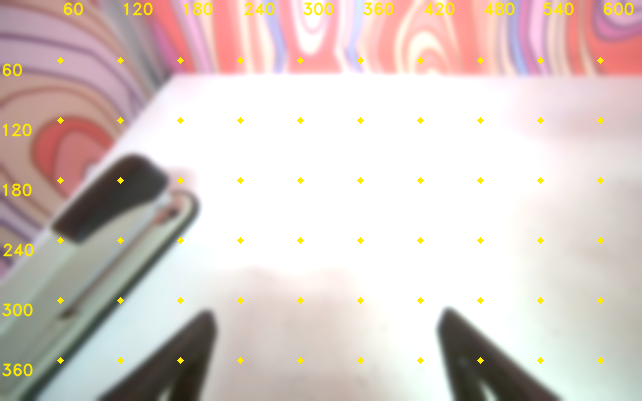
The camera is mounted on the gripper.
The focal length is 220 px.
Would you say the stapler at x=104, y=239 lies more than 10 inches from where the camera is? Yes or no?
no

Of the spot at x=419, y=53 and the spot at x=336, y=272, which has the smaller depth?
spot at x=336, y=272

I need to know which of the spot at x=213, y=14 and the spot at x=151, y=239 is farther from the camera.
spot at x=213, y=14

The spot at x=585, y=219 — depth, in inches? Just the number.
7.9

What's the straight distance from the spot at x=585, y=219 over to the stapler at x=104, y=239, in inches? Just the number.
15.1

